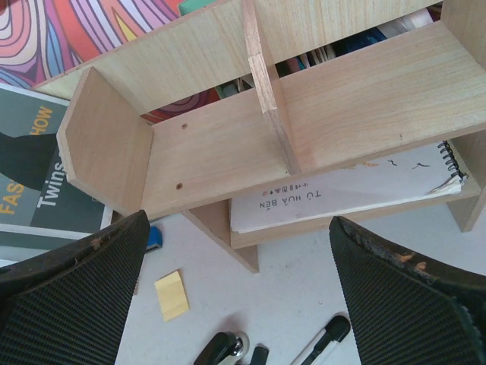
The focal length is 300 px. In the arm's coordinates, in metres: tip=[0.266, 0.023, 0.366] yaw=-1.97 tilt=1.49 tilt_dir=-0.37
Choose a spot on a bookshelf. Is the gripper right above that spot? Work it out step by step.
Bookshelf: at (408, 91)
Going straight down, the gripper lands at: (335, 331)
Gap right in the image ≈ 0.131 m
Gap up in the image ≈ 0.169 m
Image right, in the arm's axes = (cos(yaw), sin(yaw)) = (cos(-1.97), sin(-1.97)) = (-0.389, -0.921)
Image up, in the arm's axes = (-sin(yaw), cos(yaw)) = (0.921, -0.389)
Move = gap right · image right + gap up · image up = 0.131 · (-0.389, -0.921) + 0.169 · (0.921, -0.389) = (0.105, -0.186) m
Goal = tip + move = (0.266, 0.023) + (0.105, -0.186) = (0.371, -0.163) m
Length of the move = √(0.105² + (-0.186)²) = 0.214 m
Lined up (within 0.02 m)? 0.214 ≥ 0.02, so no
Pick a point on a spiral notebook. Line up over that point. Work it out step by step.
Spiral notebook: at (424, 172)
Going straight down, the gripper lands at: (335, 331)
Gap right in the image ≈ 0.144 m
Gap up in the image ≈ 0.143 m
Image right, in the arm's axes = (cos(yaw), sin(yaw)) = (cos(-1.97), sin(-1.97)) = (-0.389, -0.921)
Image up, in the arm's axes = (-sin(yaw), cos(yaw)) = (0.921, -0.389)
Move = gap right · image right + gap up · image up = 0.144 · (-0.389, -0.921) + 0.143 · (0.921, -0.389) = (0.076, -0.188) m
Goal = tip + move = (0.266, 0.023) + (0.076, -0.188) = (0.342, -0.165) m
Length of the move = √(0.076² + (-0.188)²) = 0.203 m
Lined up already (within 0.02 m)? 0.203 ≥ 0.02, so no
